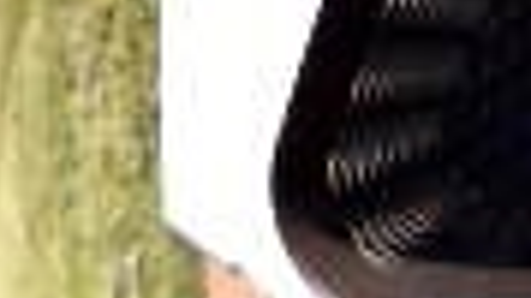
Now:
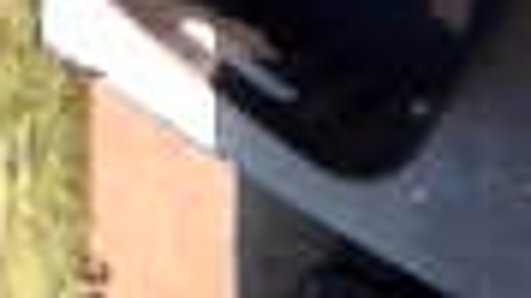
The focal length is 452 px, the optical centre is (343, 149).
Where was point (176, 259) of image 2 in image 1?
out of view
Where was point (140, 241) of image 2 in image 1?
out of view
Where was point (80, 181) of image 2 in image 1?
out of view
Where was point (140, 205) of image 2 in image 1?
out of view
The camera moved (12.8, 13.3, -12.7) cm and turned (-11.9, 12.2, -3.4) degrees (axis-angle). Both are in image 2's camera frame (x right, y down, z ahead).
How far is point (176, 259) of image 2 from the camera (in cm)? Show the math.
Same point in image 1: out of view, so can't triangulate
Estimated depth: about 155.4 cm
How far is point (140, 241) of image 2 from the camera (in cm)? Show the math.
Same point in image 1: out of view, so can't triangulate
Estimated depth: about 162.7 cm
